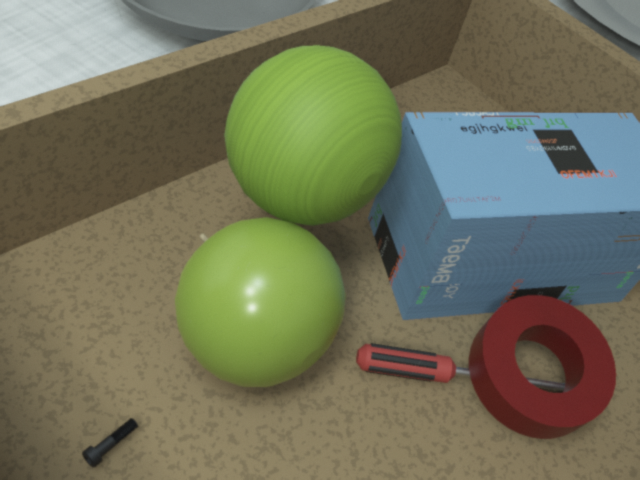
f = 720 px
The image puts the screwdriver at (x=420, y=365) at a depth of 32.4 cm.
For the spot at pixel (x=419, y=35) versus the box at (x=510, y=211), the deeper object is the spot at pixel (x=419, y=35).
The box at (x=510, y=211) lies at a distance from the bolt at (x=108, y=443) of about 18.8 cm.
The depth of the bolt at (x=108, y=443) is 28.0 cm.
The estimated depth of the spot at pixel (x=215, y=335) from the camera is 27.1 cm.
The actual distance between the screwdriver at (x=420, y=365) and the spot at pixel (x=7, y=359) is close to 17.7 cm.
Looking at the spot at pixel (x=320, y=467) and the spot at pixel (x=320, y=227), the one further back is the spot at pixel (x=320, y=227).
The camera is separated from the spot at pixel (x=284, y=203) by 28.2 cm.
